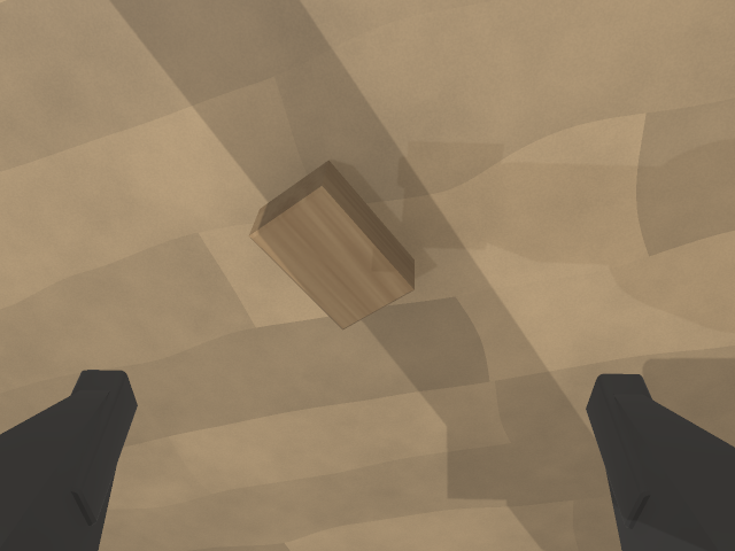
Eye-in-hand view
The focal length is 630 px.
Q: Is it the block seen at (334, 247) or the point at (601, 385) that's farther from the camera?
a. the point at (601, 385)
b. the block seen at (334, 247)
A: b. the block seen at (334, 247)
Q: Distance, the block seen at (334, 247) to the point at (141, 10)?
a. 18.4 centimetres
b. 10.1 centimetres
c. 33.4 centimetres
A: b. 10.1 centimetres
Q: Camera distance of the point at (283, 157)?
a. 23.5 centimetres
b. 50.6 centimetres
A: a. 23.5 centimetres
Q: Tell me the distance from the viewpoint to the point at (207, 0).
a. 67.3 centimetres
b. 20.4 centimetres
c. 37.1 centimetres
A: b. 20.4 centimetres
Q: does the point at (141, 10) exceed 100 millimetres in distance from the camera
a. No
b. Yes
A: b. Yes
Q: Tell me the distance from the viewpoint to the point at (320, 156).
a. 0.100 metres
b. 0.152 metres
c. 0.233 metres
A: c. 0.233 metres
